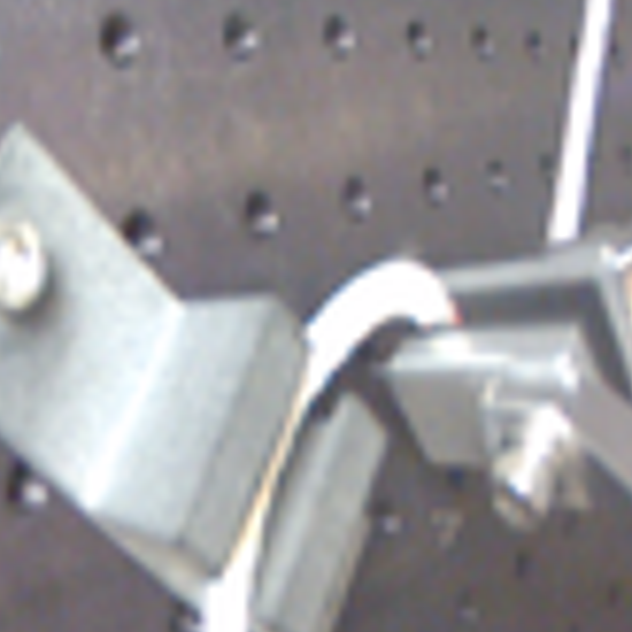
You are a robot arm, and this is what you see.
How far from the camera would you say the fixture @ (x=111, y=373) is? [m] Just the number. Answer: 0.115
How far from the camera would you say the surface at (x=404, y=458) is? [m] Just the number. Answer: 0.161
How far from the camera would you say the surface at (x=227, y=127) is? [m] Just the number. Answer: 0.133
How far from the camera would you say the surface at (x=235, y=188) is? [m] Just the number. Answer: 0.134
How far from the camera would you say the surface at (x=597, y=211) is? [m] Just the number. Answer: 0.220
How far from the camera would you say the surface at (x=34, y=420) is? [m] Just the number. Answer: 0.107
